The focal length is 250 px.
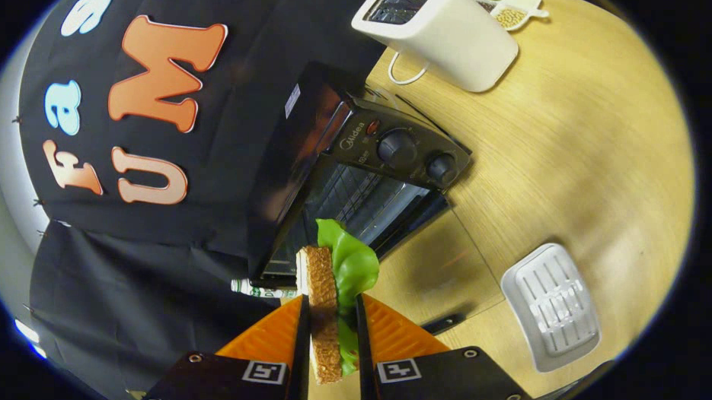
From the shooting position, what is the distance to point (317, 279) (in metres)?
0.136

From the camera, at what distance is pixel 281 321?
4.04 inches

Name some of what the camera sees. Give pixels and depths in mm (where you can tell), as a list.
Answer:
- white toaster (445,26): 179 mm
- open toaster oven (359,178)
- wooden table (581,141)

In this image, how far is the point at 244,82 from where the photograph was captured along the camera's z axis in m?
0.519

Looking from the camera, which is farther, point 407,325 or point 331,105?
point 331,105

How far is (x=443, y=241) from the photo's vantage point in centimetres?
31.2

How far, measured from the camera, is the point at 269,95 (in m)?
0.572

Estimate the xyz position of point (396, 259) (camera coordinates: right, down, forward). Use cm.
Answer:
(6.3, 10.5, 37.2)

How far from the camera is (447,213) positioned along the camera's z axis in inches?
12.49

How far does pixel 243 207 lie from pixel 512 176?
88.3 cm

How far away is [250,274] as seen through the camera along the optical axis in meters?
0.333

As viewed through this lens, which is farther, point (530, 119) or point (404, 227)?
point (404, 227)

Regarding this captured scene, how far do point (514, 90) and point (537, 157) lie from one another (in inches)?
4.18

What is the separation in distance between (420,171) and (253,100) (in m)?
0.535

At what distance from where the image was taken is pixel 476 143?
0.958 feet

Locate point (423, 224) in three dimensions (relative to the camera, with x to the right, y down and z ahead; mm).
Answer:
(88, 37, 314)

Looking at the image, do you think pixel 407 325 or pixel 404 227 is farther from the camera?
pixel 404 227

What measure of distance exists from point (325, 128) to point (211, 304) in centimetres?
106.9
